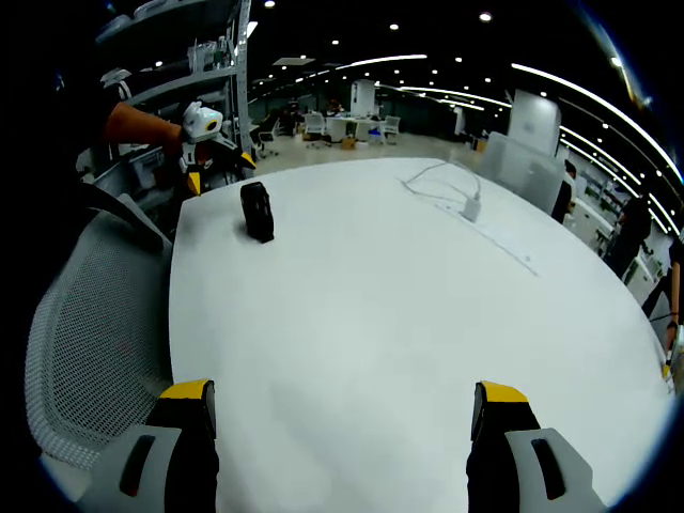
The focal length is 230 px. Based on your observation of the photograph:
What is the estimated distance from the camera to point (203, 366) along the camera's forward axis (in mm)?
191

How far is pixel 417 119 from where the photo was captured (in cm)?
460.4

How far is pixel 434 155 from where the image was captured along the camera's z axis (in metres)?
3.423

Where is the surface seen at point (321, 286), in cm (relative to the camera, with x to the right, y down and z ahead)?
(-3.0, 1.8, 28.3)

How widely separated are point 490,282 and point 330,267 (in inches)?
9.46

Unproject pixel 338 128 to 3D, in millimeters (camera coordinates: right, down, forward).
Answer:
(-140, -2975, 4000)

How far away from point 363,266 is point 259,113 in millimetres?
5903

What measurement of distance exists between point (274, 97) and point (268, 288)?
6026mm

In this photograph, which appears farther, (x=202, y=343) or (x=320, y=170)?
(x=320, y=170)

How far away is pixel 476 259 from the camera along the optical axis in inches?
13.04

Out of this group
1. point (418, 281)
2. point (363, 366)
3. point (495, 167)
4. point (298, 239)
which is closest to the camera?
point (363, 366)

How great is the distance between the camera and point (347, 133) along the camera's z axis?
13.608 ft

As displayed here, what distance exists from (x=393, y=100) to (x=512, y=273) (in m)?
6.136

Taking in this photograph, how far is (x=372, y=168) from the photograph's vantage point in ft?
2.087

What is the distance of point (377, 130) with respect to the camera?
4.221 m

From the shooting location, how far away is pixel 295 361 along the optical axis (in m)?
0.207

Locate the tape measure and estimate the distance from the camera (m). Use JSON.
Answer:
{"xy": [257, 211], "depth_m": 0.351}

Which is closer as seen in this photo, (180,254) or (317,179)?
(180,254)

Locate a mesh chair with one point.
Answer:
(92,320)
